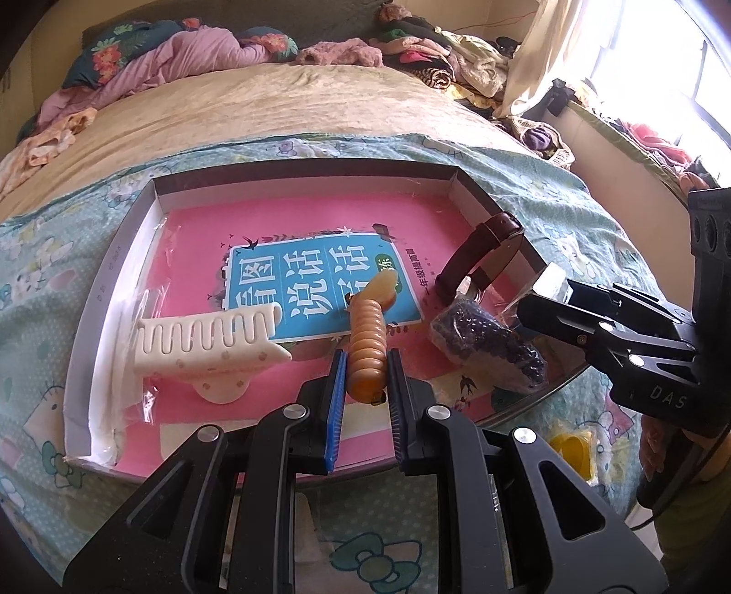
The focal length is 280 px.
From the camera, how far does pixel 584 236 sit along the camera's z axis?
0.319 metres

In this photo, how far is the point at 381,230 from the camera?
0.740 ft

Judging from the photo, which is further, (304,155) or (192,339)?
(304,155)

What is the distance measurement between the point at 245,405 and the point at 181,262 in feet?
0.387

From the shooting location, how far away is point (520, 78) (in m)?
1.109

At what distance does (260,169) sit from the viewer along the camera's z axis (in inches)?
8.43

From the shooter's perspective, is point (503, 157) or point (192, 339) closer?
point (192, 339)

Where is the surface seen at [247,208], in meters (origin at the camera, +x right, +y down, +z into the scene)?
(-0.100, -0.071, 0.219)

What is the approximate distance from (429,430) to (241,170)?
0.233m

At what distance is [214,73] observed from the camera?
0.784m

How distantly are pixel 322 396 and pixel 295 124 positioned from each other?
428 mm

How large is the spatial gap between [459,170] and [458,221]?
58 millimetres

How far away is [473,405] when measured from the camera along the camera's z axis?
0.467 feet

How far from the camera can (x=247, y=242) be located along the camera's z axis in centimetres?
19.6

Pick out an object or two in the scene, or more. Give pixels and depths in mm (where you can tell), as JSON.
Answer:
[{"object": "amber ribbed hair clip", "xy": [367, 347], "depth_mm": 120}, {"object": "pink book", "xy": [292, 238], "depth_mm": 205}, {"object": "brown leather-strap watch", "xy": [479, 256], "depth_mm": 147}, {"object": "bed", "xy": [274, 105], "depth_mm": 443}, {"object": "shallow cardboard box lid", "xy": [109, 283]}]

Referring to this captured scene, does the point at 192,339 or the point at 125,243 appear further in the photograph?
the point at 125,243

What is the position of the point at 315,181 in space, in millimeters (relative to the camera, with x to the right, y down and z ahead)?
(-44, -98, 235)

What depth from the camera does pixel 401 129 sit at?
437mm
